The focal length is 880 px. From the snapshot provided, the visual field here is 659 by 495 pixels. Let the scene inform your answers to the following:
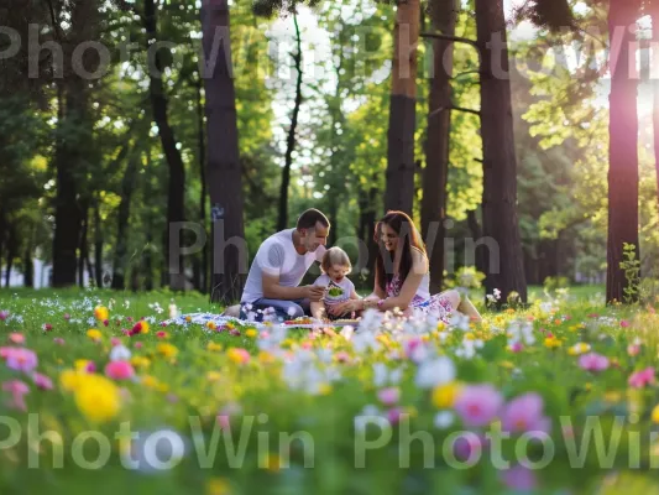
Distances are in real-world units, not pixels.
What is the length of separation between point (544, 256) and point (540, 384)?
49904 mm

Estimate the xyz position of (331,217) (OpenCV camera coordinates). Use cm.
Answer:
(10, -121, 3522)

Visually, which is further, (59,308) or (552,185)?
(552,185)

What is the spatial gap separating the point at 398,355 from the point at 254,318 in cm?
571

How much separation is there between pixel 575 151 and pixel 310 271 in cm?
1612

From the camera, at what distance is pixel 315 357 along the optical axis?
3660 millimetres

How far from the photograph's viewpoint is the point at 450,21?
1597 centimetres

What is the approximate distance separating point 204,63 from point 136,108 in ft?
49.0

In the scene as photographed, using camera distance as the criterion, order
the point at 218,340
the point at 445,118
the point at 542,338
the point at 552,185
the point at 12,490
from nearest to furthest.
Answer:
the point at 12,490, the point at 542,338, the point at 218,340, the point at 445,118, the point at 552,185

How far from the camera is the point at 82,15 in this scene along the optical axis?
11719mm

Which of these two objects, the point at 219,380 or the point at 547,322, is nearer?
the point at 219,380

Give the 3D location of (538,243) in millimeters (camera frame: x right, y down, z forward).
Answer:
(11297, -234, 47726)

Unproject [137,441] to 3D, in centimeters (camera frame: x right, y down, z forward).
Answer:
(-48, 48, 220)

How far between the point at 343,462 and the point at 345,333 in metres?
2.69

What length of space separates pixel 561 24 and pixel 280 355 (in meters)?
11.1

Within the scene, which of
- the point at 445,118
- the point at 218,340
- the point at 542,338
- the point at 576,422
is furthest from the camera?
the point at 445,118

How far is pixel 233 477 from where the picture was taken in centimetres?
229

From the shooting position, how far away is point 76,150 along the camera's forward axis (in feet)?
90.5

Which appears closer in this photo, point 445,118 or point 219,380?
point 219,380

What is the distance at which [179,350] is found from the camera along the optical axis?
15.1 ft

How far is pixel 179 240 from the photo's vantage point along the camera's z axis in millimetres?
26851

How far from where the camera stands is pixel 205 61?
13150 mm

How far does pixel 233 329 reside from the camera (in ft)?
23.2
